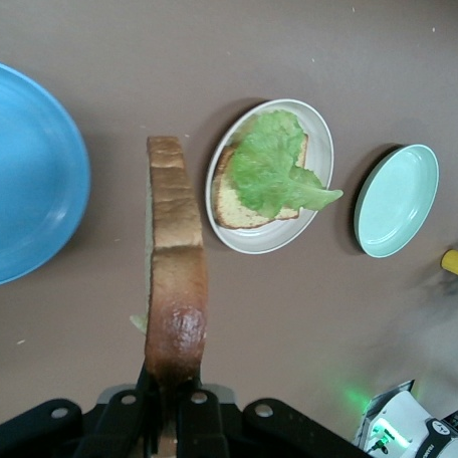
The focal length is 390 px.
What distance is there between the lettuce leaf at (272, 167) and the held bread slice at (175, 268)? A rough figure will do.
I get 36 centimeters.

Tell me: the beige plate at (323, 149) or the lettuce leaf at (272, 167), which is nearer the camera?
It looks like the lettuce leaf is nearer.

